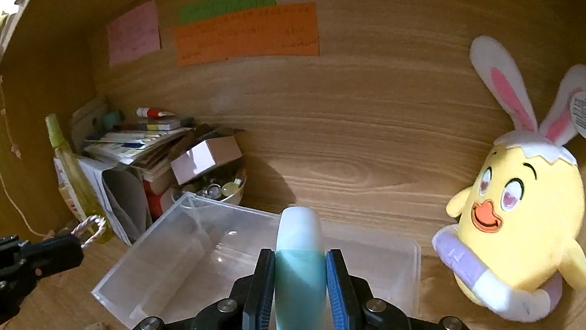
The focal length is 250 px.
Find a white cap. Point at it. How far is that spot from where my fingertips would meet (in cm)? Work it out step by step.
Where the fingertips would meet: pixel (299, 265), depth ≈ 12.9 cm
White cap: pixel (298, 231), depth ≈ 12.5 cm
Forward = object depth - fingertip depth = 12.5 - 12.9 = -0.4 cm
Right of the fingertips ≈ 0.0 cm
Down from the fingertips ≈ -1.9 cm
Total distance = √(forward² + right² + down²) = √((-0.4)² + 0.0² + (-1.9)²) = 1.9 cm
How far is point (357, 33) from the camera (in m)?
0.226
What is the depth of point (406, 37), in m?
0.211
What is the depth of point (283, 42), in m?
0.255
